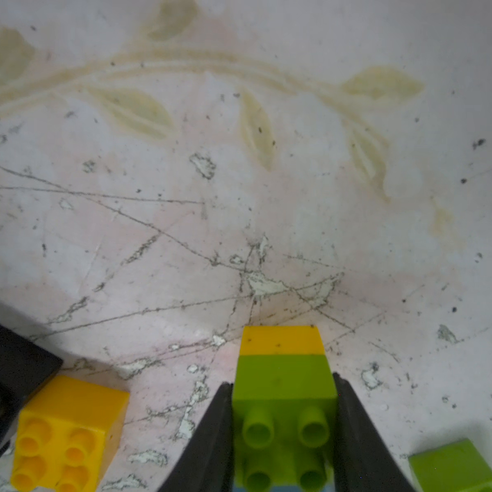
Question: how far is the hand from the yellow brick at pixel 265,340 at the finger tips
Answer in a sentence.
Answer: The gap from the gripper tips to the yellow brick at pixel 265,340 is around 21 mm.

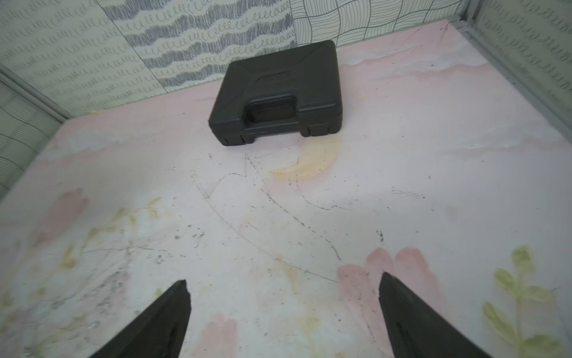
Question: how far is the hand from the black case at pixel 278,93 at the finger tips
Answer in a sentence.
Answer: The gap from the gripper tips to the black case at pixel 278,93 is around 309 mm.

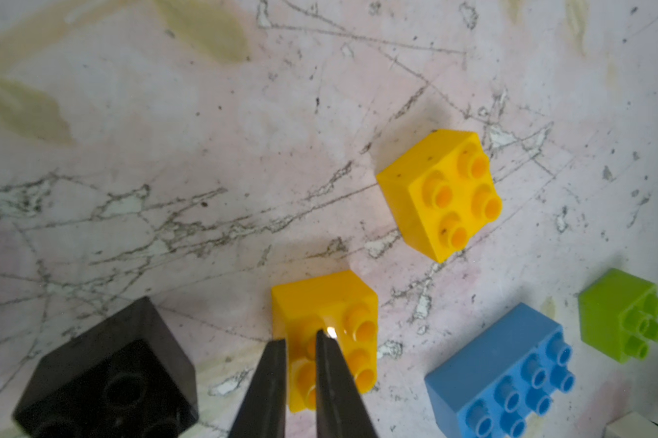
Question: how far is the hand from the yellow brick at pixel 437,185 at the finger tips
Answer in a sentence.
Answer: The gap from the gripper tips to the yellow brick at pixel 437,185 is around 64 mm.

